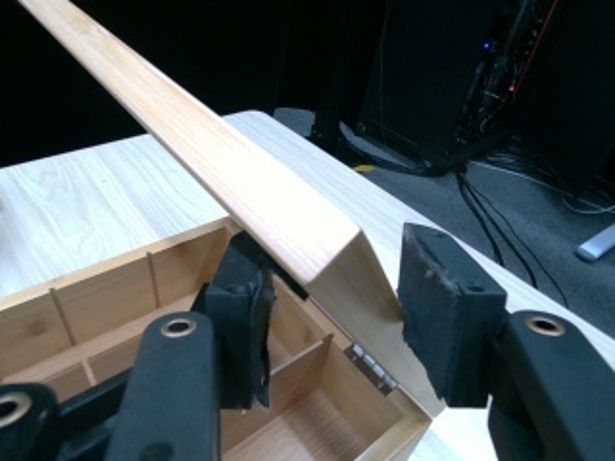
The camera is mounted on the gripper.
How far back from the lens is point (39, 183)?
1) 11.1 centimeters 2) 50.1 centimeters 3) 106.1 centimeters 4) 23.6 centimeters
=> 2
I need to know which of point (391, 22) and point (496, 164) is farther from the camera.
1) point (496, 164) 2) point (391, 22)
=> 1
How far away from the viewer does point (464, 139) sit?
1) 341.8 centimeters 2) 186.8 centimeters
=> 2
Point (29, 106) closer than 51 centimeters to the lens?
1) Yes 2) No
=> 2
